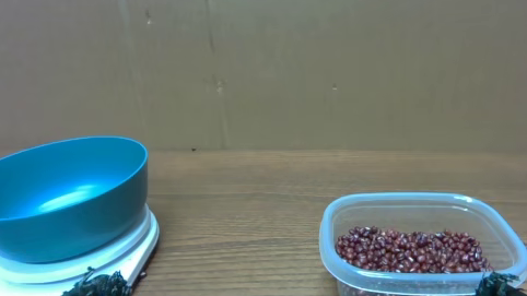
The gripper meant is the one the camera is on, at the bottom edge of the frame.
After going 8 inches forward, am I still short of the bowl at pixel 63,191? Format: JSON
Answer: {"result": true}
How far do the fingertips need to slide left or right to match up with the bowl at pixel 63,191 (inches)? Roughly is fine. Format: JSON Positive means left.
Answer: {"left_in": 11}
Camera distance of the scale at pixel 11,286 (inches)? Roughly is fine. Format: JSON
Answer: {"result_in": 12}
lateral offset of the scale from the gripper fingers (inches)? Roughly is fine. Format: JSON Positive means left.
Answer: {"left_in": 10}
